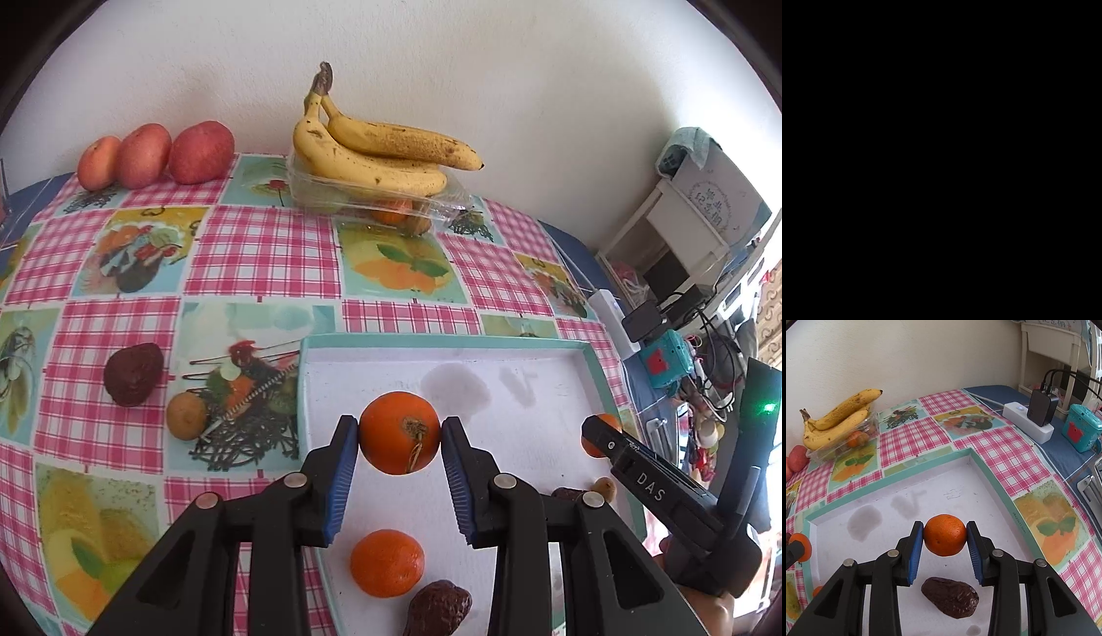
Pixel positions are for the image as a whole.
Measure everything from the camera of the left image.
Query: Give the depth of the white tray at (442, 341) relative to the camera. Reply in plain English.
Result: Relative to the camera, the white tray at (442, 341) sits at a depth of 8.3 inches.
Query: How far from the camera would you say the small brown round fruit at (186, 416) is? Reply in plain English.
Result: The z-distance from the camera to the small brown round fruit at (186, 416) is 5.0 inches.
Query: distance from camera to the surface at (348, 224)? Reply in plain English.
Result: The camera sees the surface at (348, 224) at a depth of 11.0 inches.
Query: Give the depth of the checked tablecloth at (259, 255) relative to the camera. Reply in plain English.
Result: The checked tablecloth at (259, 255) has a depth from the camera of 8.5 inches.
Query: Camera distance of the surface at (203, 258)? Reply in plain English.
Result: The z-distance from the camera to the surface at (203, 258) is 7.7 inches.
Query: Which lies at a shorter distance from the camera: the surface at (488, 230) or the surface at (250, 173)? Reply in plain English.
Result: Of the surface at (488, 230) and the surface at (250, 173), the camera is closer to the surface at (250, 173).
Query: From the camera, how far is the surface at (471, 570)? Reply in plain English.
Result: The distance between the lens and the surface at (471, 570) is 5.9 inches.
